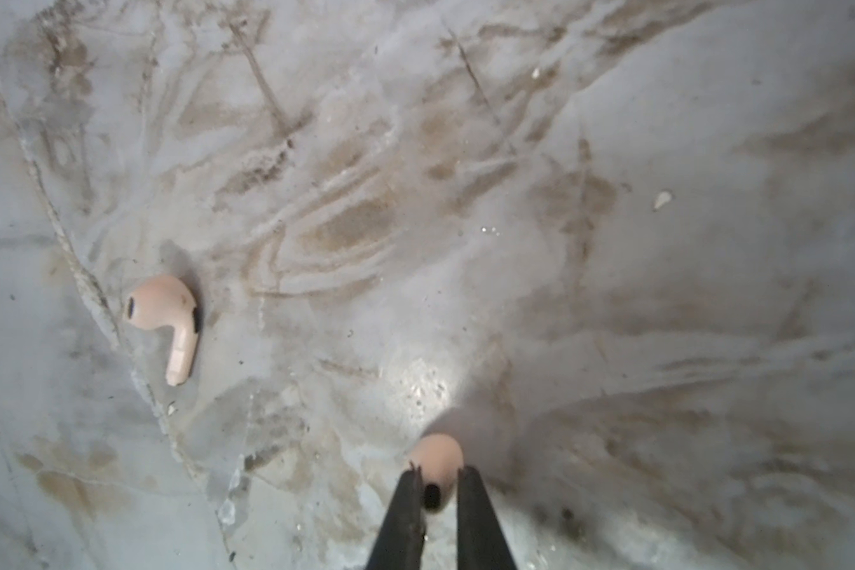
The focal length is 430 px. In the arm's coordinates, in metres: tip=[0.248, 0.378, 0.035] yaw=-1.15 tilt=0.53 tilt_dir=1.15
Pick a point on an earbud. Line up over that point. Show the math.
Earbud: at (159, 302)
Where the gripper would land: (452, 465)
Gap right in the image ≈ -0.084 m
Gap up in the image ≈ 0.034 m
Image right, in the arm's axes = (cos(yaw), sin(yaw)) = (cos(-1.15), sin(-1.15)) = (0.408, -0.913)
Image up, in the arm's axes = (-sin(yaw), cos(yaw)) = (0.913, 0.408)
Move = gap right * image right + gap up * image up = -0.084 * (0.408, -0.913) + 0.034 * (0.913, 0.408) = (-0.003, 0.091) m
New position = tip + move = (0.248, 0.378) + (-0.003, 0.091) = (0.245, 0.469) m
Distance to move = sqrt((-0.003)^2 + 0.091^2) = 0.091 m
Lined up before the move (within 0.02 m)? 0.091 >= 0.02, so no
